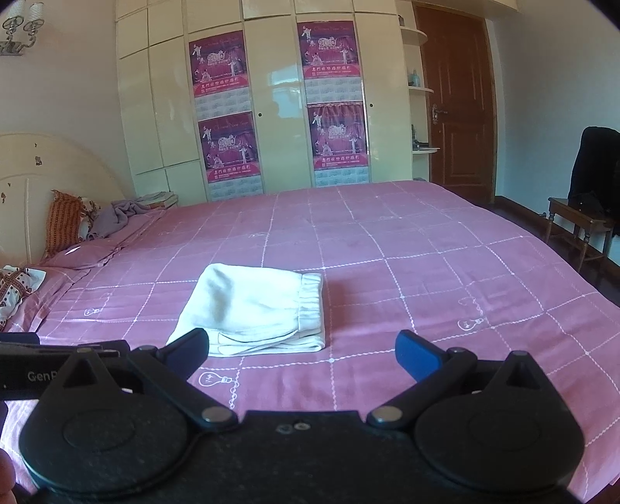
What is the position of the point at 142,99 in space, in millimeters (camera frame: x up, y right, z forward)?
(1172, -1136, 1559)

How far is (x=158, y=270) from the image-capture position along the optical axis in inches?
29.95

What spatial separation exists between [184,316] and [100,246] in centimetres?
78.1

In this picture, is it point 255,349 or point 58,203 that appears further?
point 58,203

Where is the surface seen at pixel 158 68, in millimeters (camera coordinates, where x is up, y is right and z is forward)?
(1366, -1007, 1464)

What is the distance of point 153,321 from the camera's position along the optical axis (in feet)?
1.875

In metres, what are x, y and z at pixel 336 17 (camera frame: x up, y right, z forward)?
(1.657, 0.214, 1.391)

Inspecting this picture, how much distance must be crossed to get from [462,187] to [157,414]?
2998mm

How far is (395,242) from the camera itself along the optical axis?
0.748 meters

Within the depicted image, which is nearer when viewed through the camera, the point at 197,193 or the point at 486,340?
the point at 486,340

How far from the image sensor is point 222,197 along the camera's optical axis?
6.372 ft

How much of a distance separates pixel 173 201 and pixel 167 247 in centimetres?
109.8

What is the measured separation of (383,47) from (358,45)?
0.180 metres

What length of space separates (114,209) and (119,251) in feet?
1.362

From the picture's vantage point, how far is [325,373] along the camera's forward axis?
406 mm

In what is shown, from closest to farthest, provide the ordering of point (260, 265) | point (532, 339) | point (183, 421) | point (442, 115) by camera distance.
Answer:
point (183, 421) → point (532, 339) → point (260, 265) → point (442, 115)

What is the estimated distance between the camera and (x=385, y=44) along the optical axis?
4.870 ft

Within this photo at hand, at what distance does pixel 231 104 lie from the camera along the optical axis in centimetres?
165.9

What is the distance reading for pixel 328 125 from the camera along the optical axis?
69.52 inches

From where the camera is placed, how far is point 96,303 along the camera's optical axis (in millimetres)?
650

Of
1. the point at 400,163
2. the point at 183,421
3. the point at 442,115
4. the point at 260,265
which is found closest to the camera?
the point at 183,421

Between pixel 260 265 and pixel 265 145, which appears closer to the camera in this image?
pixel 260 265

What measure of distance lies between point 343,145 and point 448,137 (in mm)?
1192
